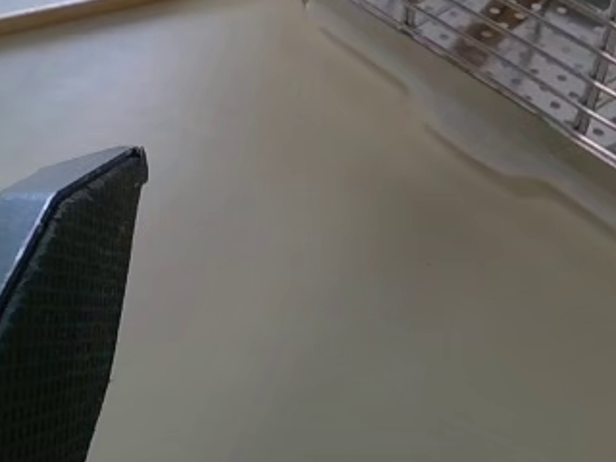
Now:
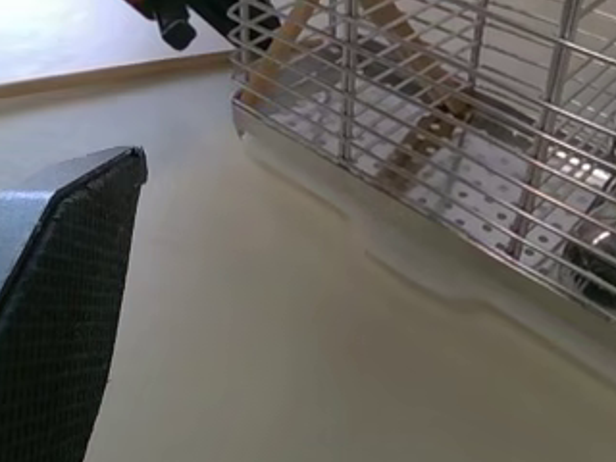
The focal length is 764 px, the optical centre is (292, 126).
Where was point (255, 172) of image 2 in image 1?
[317, 40]
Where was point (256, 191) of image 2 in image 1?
[317, 59]
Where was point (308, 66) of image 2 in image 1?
out of view
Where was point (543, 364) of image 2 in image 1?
[605, 247]
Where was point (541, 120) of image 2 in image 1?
out of view
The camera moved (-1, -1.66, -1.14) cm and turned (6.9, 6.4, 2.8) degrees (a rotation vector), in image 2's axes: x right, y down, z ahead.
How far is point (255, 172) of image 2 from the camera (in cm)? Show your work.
Match in image 1: (317, 40)
Lens distortion: small
Corrected for the turn = (317, 40) rotated by (-6.9, -6.4, -2.8) degrees = (230, 133)
Shift in y = 133 − 172 = -39 px
Pixels from centre = 133 − 126 = 7 px
Depth = (focal length × move down − pixels from centre × move ahead) ÷ shift = (764 × (-1.66) − 7 × (-1.14)) ÷ (-39) = (-1268.24 − (-7.98)) ÷ (-39) = -1260.26 ÷ (-39) = 32.3 cm
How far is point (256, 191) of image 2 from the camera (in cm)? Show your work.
Match in image 1: (317, 59)
Lens distortion: small
Corrected for the turn = (317, 59) rotated by (-6.9, -6.4, -2.8) degrees = (230, 152)
Shift in y = 152 − 191 = -39 px
Pixels from centre = 152 − 126 = 26 px
Depth = (focal length × move down − pixels from centre × move ahead) ÷ shift = (764 × (-1.66) − 26 × (-1.14)) ÷ (-39) = (-1268.24 − (-29.64)) ÷ (-39) = -1238.6 ÷ (-39) = 31.8 cm
